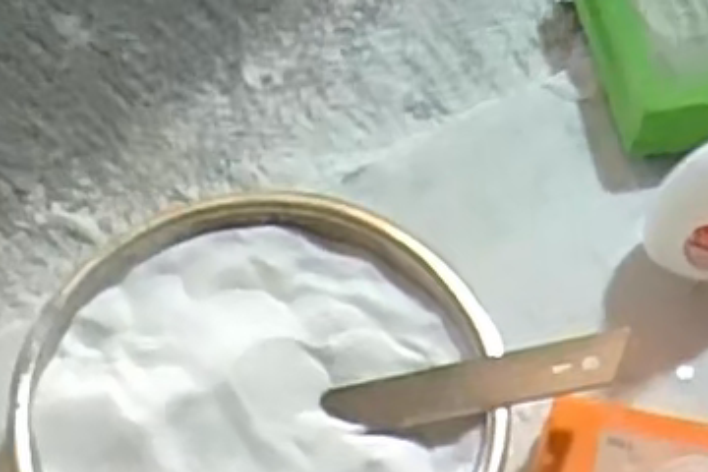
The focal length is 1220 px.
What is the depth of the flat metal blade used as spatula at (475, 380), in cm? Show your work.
Endpoints: (326, 412), (625, 349)
Real size ≈ 9.4 cm
Size in pixels = √((625 − 326)² + (412 − 349)²) = 306 px
Distance = focal length × real size / size in pixels = 1220 × 9.4 / 306 = 37.5 cm
